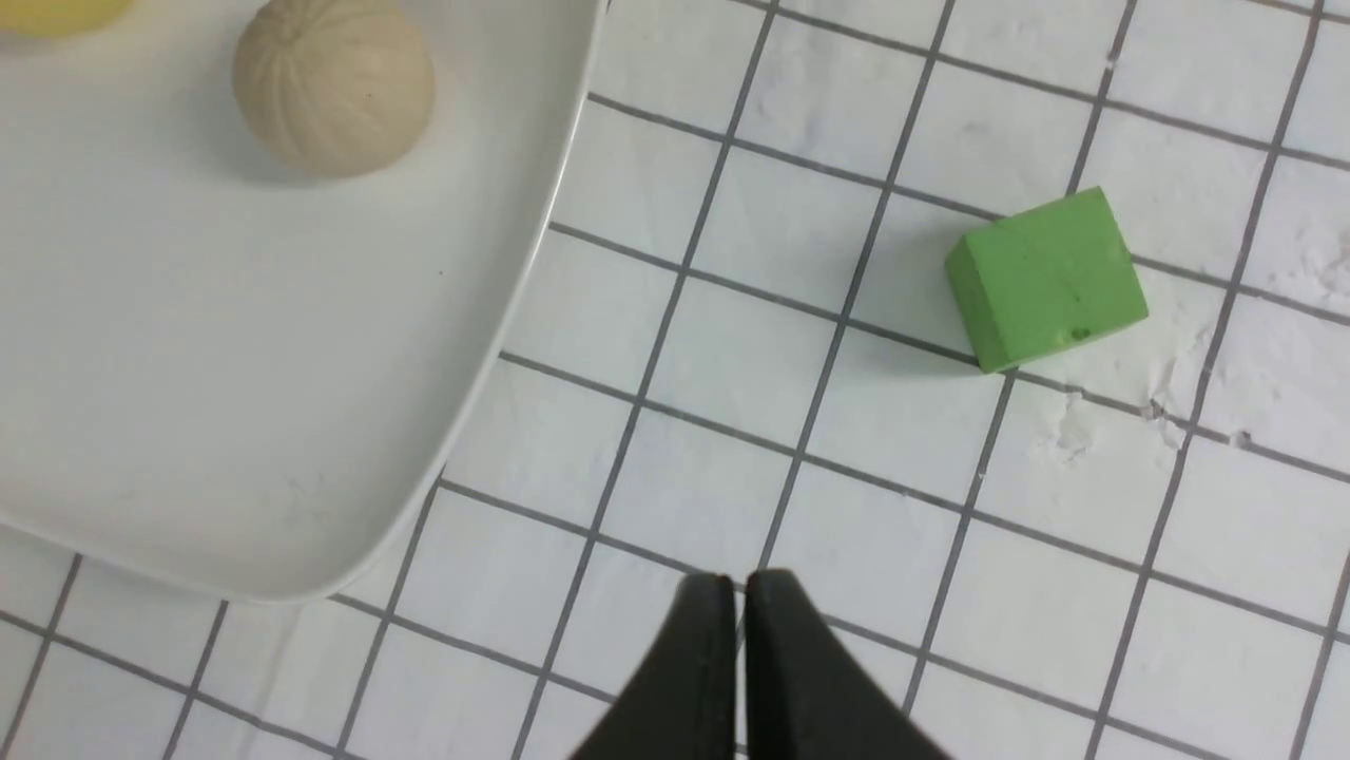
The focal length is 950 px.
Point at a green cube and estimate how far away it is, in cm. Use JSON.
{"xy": [1042, 278], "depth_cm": 22.5}
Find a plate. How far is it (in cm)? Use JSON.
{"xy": [255, 312], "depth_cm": 28.1}
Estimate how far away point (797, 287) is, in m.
0.267
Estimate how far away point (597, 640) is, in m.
0.262
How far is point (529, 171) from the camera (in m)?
0.270
